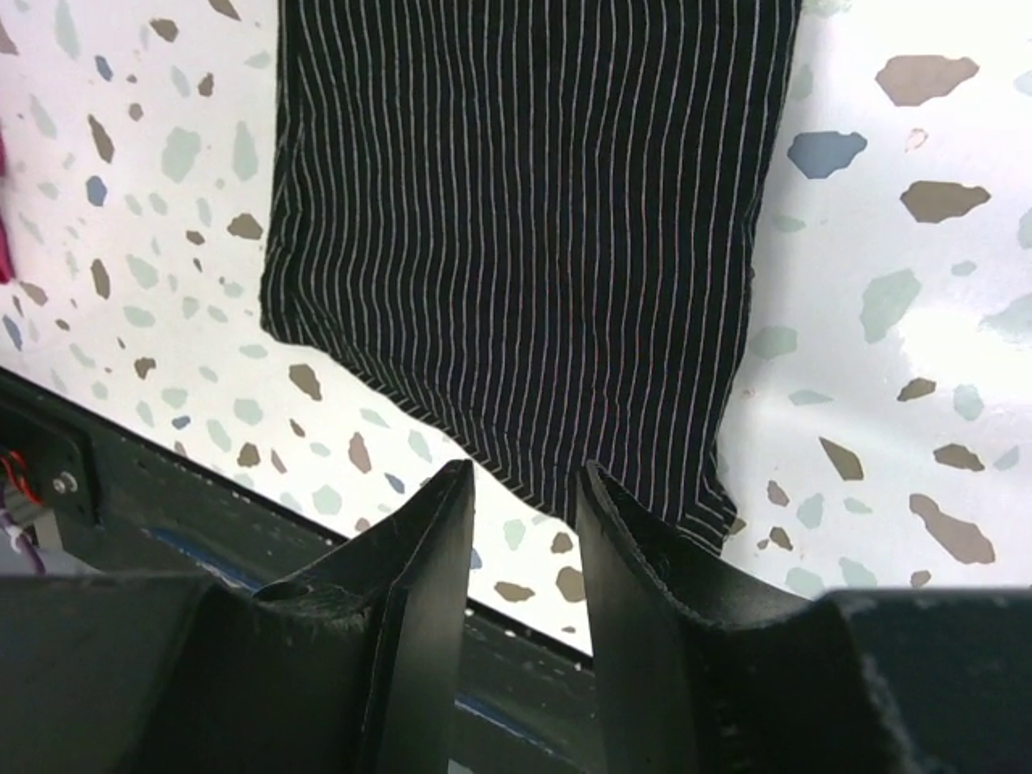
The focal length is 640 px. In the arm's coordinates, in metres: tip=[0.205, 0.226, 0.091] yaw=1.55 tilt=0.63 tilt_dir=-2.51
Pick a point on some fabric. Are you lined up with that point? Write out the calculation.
Fabric: at (518, 189)
Spot straight below the gripper: (613, 374)
Gap right in the picture ≈ -0.034 m
Gap up in the picture ≈ 0.058 m
Picture right, in the arm's axes = (cos(yaw), sin(yaw)) = (cos(1.55), sin(1.55)) = (0.021, 1.000)
Picture up, in the arm's axes = (-sin(yaw), cos(yaw)) = (-1.000, 0.021)
Move = gap right · picture right + gap up · picture up = -0.034 · (0.021, 1.000) + 0.058 · (-1.000, 0.021) = (-0.059, -0.033) m
Target = tip + move = (0.205, 0.226) + (-0.059, -0.033) = (0.146, 0.193) m
Length of the move = √((-0.059)² + (-0.033)²) = 0.068 m
Lined up (within 0.02 m)? 0.068 ≥ 0.02, so no
